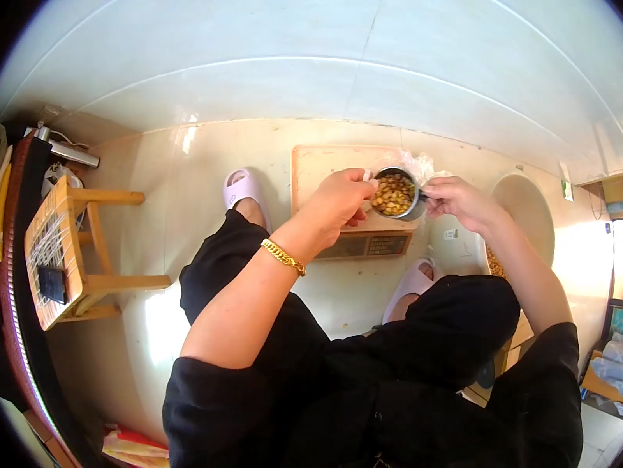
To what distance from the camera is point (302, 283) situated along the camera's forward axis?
72.3 cm

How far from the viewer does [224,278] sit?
0.821ft

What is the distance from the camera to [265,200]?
27.11 inches

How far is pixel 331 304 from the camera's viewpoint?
705mm

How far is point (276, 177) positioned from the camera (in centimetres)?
71.5

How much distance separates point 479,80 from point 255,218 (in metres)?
0.683

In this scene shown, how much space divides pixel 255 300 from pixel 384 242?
505 millimetres

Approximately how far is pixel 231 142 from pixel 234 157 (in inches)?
2.41

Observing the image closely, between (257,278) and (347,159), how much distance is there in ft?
1.545

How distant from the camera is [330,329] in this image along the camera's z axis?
0.694 meters

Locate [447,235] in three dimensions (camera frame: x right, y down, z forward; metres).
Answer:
(0.363, 0.003, 0.571)

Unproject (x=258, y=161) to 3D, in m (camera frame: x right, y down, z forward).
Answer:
(-0.170, -0.228, 0.725)

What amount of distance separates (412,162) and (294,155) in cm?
29.6

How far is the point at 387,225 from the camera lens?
1.975ft

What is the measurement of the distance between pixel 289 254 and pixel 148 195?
2.531 feet

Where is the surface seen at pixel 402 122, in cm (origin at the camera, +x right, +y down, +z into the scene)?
(29.4, -37.2, 69.6)

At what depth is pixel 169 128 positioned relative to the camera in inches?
28.70

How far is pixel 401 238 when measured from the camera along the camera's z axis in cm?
64.5
